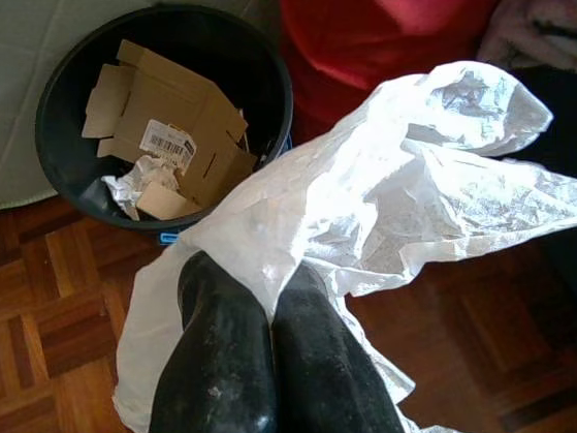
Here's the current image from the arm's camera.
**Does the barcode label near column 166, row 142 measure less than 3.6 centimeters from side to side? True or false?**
false

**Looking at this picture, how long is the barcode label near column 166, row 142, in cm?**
7.6 centimeters

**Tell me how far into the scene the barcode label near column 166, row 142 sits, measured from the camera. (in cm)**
61.1 centimeters

